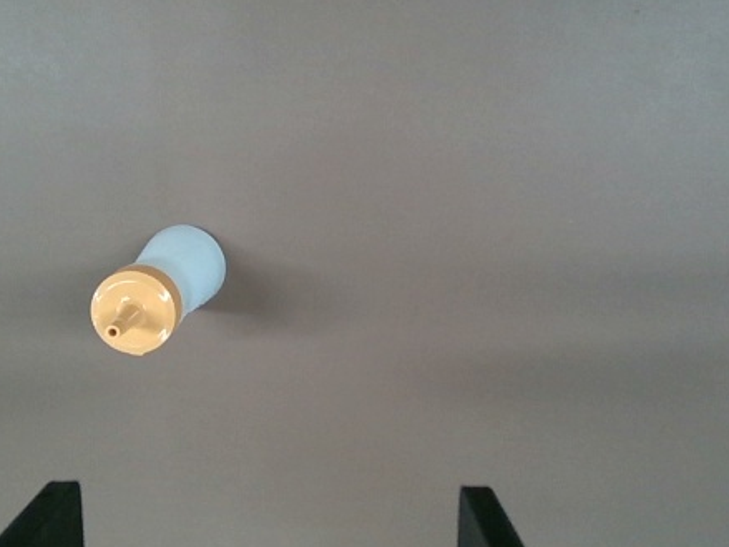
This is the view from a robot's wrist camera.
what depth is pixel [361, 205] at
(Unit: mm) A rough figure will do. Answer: 538 millimeters.
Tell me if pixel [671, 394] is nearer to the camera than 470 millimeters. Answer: No.
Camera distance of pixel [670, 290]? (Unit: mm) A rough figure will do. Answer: 565 millimeters.
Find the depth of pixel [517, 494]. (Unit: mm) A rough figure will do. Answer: 600 millimeters.
